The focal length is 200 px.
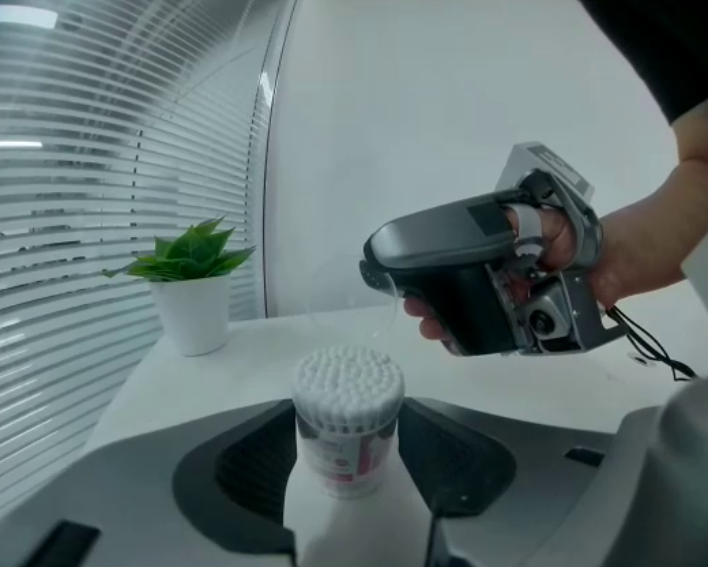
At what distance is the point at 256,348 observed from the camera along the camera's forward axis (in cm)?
25.8

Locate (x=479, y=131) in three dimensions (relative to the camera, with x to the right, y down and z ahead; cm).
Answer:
(38.8, -48.1, 50.6)

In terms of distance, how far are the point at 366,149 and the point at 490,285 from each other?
61.6 centimetres

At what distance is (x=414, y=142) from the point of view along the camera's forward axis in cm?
55.1

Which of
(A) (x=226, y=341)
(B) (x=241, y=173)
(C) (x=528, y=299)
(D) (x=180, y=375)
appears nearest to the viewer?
(C) (x=528, y=299)

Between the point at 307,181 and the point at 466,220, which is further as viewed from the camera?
the point at 307,181

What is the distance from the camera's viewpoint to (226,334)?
0.27 metres

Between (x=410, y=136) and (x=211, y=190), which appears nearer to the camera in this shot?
(x=211, y=190)

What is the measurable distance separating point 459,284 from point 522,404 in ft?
0.52

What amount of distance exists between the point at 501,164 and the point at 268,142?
726mm

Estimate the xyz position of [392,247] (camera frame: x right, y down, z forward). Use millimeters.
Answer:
(20, -19, 104)

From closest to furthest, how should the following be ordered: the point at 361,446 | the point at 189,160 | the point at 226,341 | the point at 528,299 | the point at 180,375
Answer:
the point at 361,446 < the point at 528,299 < the point at 180,375 < the point at 226,341 < the point at 189,160

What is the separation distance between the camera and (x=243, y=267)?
20.73 inches

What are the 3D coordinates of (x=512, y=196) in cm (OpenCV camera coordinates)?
(8.7, -4.9, 9.3)

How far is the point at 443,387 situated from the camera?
18.9cm

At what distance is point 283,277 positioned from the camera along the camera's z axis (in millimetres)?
627

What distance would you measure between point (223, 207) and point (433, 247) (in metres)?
0.54

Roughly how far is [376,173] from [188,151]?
19.13 inches

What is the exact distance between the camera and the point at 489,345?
12.3 cm

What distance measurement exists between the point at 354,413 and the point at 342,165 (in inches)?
26.01

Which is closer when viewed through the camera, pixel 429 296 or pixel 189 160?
pixel 429 296

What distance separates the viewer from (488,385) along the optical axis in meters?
0.19

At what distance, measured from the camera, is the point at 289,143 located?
593 mm
